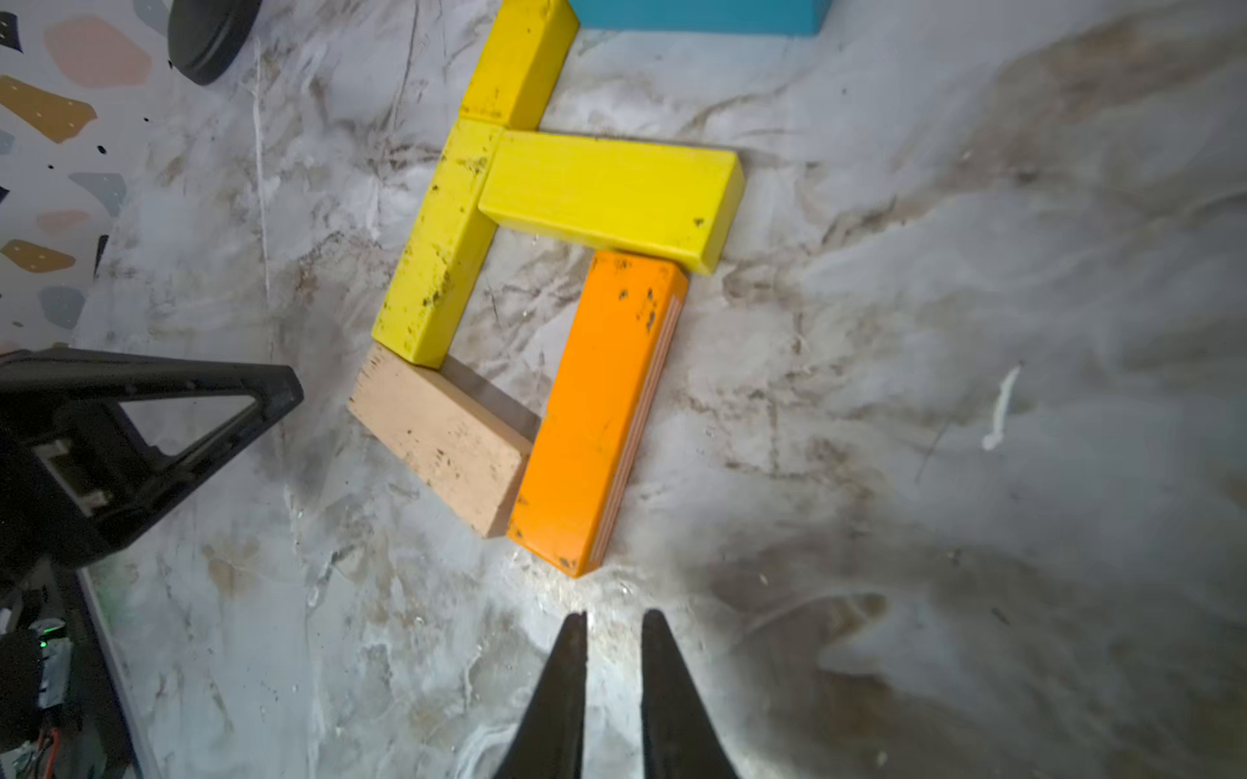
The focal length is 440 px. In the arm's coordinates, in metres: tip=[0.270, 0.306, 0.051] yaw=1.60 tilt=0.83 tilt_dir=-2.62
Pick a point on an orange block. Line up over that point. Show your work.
Orange block: pixel (573, 482)
Where the gripper would land: (667, 607)
Offset right in the picture ≈ -0.022 m
Offset up in the picture ≈ 0.032 m
Picture right, in the arm's axes = (cos(yaw), sin(yaw)) = (cos(1.60), sin(1.60)) = (-0.029, 1.000)
Picture up, in the arm's axes = (-sin(yaw), cos(yaw)) = (-1.000, -0.029)
Move = offset right × picture right + offset up × picture up = -0.022 × (-0.029, 1.000) + 0.032 × (-1.000, -0.029) = (-0.031, -0.023) m
Goal = tip + move = (0.270, 0.306) + (-0.031, -0.023) = (0.239, 0.283) m
Length of the move = √((-0.031)² + (-0.023)²) = 0.039 m
Lined up already (within 0.02 m)? 0.039 ≥ 0.02, so no
